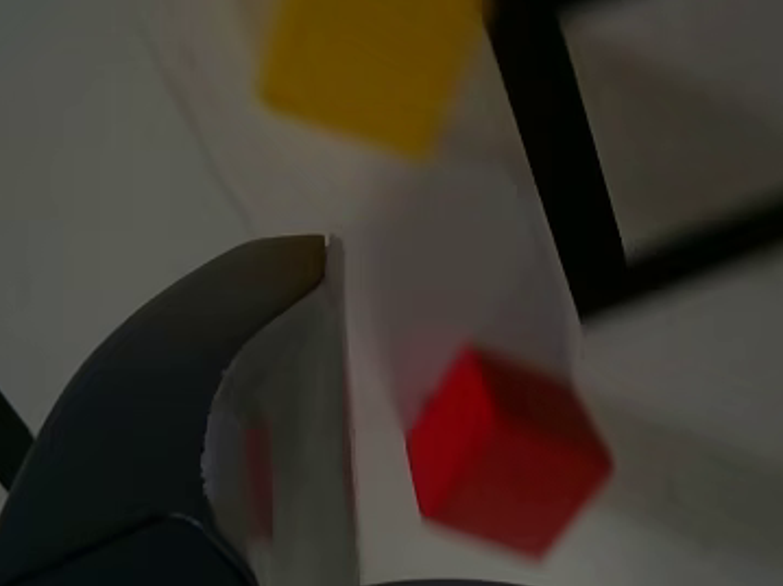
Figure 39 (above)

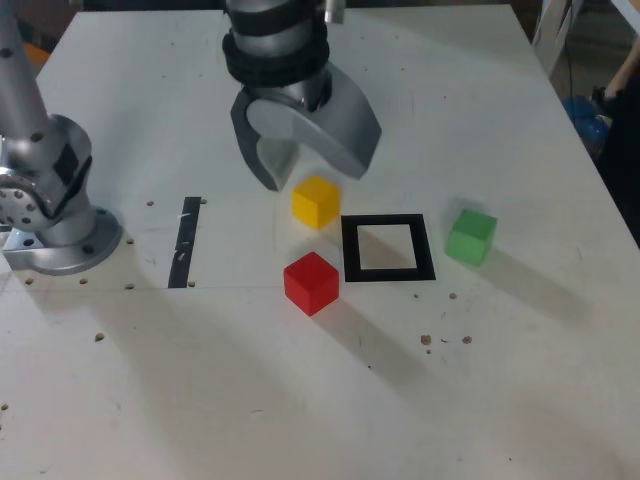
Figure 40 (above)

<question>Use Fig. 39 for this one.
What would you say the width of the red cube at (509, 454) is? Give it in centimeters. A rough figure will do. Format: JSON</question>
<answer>{"result_cm": 6}</answer>
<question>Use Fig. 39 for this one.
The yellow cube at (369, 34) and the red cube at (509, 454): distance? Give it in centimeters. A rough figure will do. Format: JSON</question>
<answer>{"result_cm": 12}</answer>
